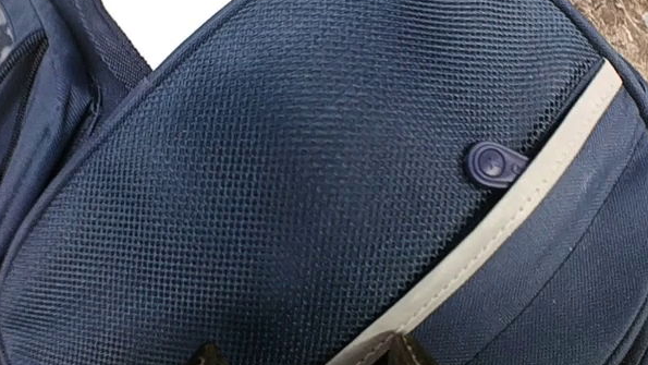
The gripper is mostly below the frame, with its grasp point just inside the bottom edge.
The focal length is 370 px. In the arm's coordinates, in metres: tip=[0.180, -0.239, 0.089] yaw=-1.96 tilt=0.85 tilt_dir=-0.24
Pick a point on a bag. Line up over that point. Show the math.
Bag: pixel (305, 135)
Going straight down, the gripper lands at: (308, 357)
Error right in the image ≈ 0.004 m
Error up in the image ≈ 0.057 m
Image right, in the arm's axes = (cos(yaw), sin(yaw)) = (cos(-1.96), sin(-1.96)) = (-0.379, -0.925)
Image up, in the arm's axes = (-sin(yaw), cos(yaw)) = (0.925, -0.379)
Move = error right · image right + error up · image up = 0.004 · (-0.379, -0.925) + 0.057 · (0.925, -0.379) = (0.051, -0.025) m
New position = tip + move = (0.180, -0.239) + (0.051, -0.025) = (0.231, -0.264) m
Length of the move = √(0.051² + (-0.025)²) = 0.057 m
Lined up already (within 0.02 m)? 0.057 ≥ 0.02, so no
